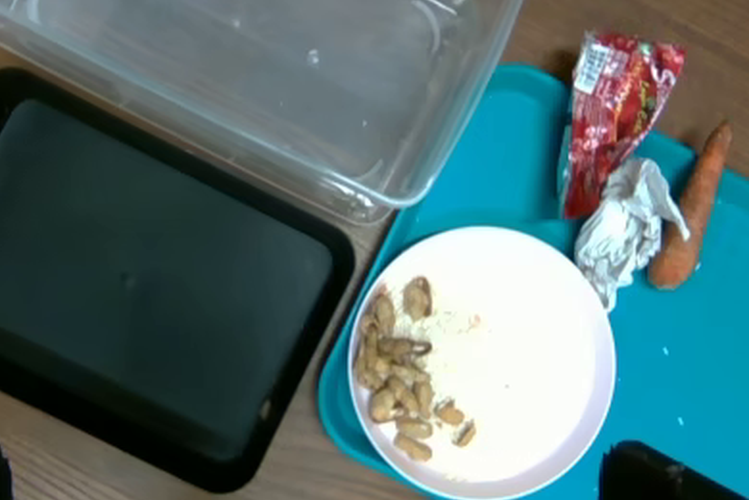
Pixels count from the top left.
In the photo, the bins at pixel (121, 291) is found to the left of the gripper.
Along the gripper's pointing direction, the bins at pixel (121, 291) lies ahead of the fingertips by 30.0 centimeters.
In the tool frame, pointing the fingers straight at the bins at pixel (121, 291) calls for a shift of 12.6 centimeters to the left and 14.5 centimeters down.
